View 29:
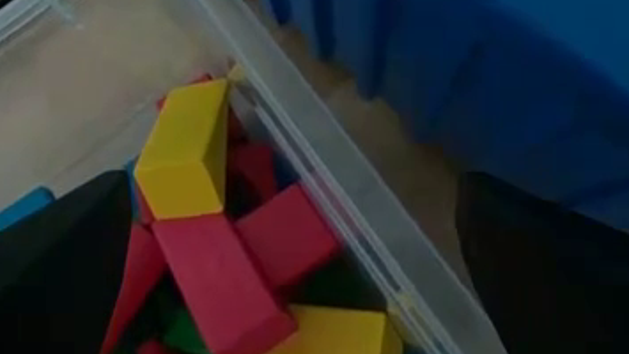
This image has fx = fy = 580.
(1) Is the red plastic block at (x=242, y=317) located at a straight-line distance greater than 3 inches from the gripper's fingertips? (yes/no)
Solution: Yes.
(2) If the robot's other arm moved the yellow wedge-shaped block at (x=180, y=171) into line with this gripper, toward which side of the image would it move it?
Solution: Right.
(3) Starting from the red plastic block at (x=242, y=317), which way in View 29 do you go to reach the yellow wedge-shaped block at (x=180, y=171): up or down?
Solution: Up.
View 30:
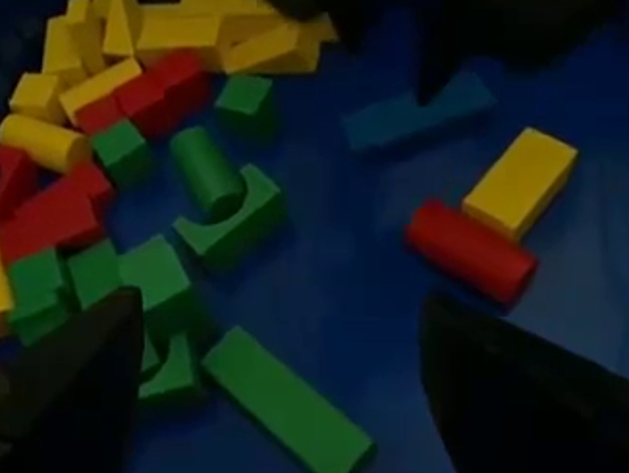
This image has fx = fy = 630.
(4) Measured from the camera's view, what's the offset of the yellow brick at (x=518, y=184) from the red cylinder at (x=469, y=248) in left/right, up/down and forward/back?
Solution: Right 1.1 inches, then up 1.3 inches, then forward 0.3 inches.
